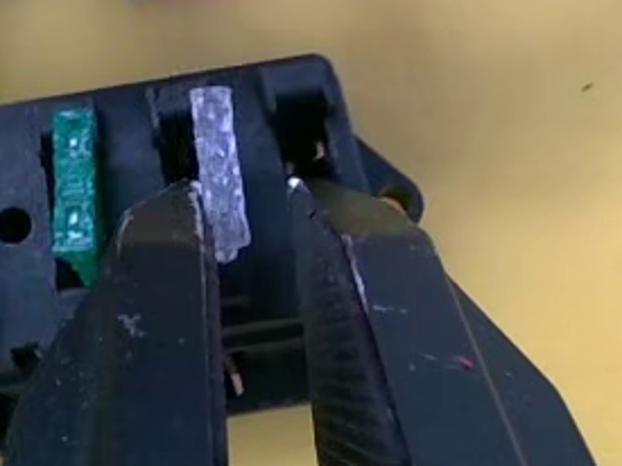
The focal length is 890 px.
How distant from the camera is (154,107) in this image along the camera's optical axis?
0.380 feet

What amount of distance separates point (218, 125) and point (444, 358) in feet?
0.169

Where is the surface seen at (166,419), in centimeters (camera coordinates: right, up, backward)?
(-1.0, -1.3, -6.2)

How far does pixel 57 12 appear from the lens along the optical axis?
148mm

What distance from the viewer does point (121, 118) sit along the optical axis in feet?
0.385

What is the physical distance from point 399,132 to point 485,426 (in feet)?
0.275

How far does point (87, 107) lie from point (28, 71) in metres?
0.036

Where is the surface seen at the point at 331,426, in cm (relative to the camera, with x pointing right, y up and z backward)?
(0.1, -1.7, -8.2)

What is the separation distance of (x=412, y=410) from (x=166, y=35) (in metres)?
0.099

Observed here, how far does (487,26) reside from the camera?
0.496 ft

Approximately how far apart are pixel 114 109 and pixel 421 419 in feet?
0.225

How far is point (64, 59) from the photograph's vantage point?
0.478ft

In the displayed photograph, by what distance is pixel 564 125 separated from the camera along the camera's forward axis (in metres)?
0.147

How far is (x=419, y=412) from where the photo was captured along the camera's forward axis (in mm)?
66

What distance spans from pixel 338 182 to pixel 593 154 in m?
0.049

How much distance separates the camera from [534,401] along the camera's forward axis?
70mm

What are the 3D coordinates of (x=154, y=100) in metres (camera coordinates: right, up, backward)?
(-0.021, 0.017, -0.116)

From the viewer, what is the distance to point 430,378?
68 mm
